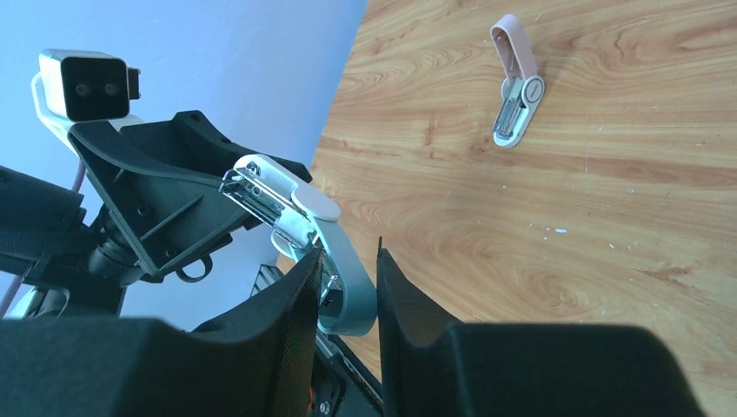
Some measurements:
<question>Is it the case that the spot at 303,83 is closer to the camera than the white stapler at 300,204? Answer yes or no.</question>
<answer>No.</answer>
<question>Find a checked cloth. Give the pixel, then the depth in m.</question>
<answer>Not visible.</answer>
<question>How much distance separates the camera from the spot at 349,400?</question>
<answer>Roughly 0.436 metres.</answer>
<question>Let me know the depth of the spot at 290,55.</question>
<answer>Roughly 0.725 metres.</answer>
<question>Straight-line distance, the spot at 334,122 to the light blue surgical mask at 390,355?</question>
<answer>No light blue surgical mask in view.</answer>
